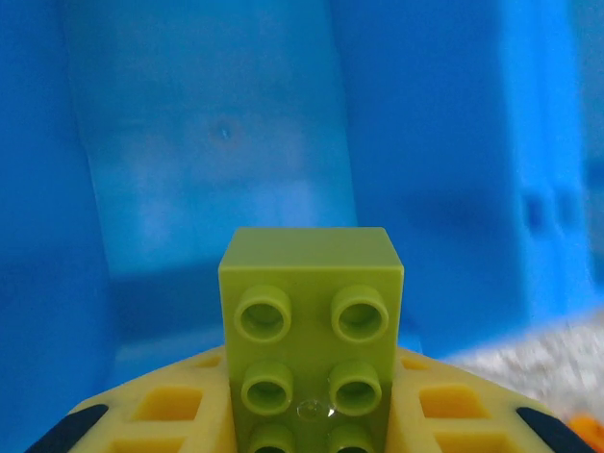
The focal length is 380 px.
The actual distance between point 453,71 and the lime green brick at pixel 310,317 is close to 91 millimetres.
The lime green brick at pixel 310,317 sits 65 millimetres from the camera.
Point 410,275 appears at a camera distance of 157 millimetres.
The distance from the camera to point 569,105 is 98 millimetres.
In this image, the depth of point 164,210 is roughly 179 millimetres.
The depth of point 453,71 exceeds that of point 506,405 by 52 millimetres.
